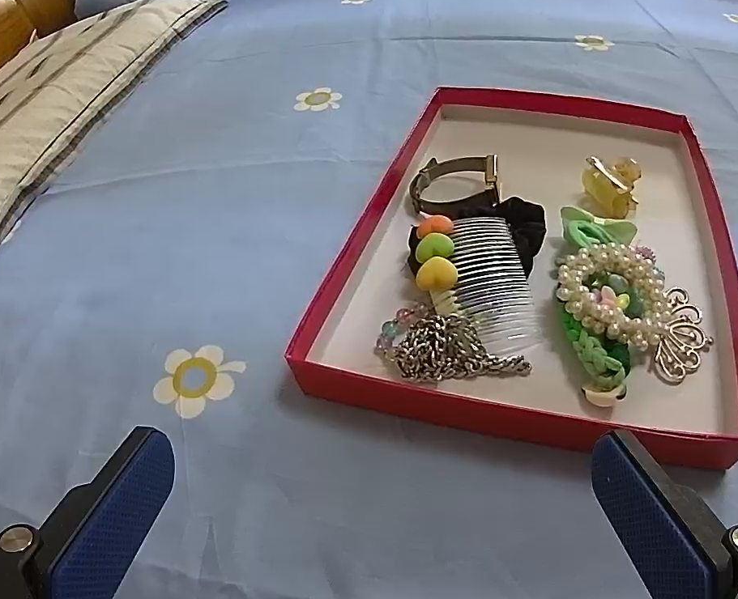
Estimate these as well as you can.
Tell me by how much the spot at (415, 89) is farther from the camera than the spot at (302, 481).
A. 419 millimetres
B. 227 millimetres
B
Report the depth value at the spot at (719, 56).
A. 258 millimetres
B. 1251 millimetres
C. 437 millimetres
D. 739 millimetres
C
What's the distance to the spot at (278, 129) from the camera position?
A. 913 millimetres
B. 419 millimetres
B
